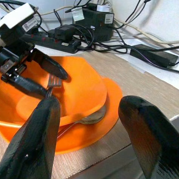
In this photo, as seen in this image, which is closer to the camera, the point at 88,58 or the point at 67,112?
the point at 67,112

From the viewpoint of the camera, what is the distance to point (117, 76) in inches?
15.18

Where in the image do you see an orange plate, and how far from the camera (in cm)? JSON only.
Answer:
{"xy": [108, 108], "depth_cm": 26.3}

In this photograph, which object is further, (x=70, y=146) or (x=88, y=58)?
(x=88, y=58)

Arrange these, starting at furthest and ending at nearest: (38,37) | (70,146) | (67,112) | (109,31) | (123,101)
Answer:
(109,31) → (38,37) → (67,112) → (70,146) → (123,101)

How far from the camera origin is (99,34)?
0.600 metres

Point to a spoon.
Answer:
(88,119)

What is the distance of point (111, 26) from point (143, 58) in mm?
220

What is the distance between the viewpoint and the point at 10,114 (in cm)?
22.9

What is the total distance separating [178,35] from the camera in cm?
46.1

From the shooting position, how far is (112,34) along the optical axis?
64.1cm

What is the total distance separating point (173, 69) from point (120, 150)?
1.114ft

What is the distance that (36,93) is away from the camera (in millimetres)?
221

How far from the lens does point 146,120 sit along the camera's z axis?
7.2cm

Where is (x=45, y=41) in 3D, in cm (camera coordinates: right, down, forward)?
(-15.7, -17.1, 52.1)

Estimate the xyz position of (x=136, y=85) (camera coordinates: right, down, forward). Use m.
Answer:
(0.111, -0.009, 0.361)

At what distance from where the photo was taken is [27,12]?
0.173 m

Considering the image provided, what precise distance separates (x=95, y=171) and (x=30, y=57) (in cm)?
20.5
